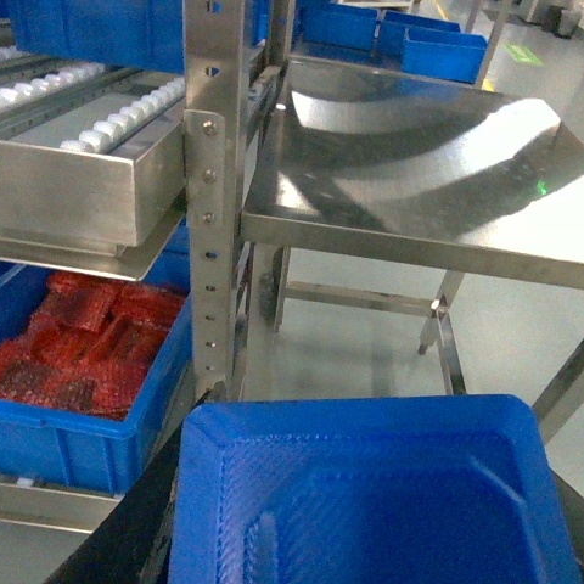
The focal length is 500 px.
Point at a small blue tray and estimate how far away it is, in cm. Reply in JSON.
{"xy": [381, 512], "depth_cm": 6.0}
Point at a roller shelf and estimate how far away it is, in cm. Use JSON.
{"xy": [29, 99], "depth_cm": 58.2}
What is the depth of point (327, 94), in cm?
93.4
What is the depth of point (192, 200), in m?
0.509
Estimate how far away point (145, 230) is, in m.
0.385
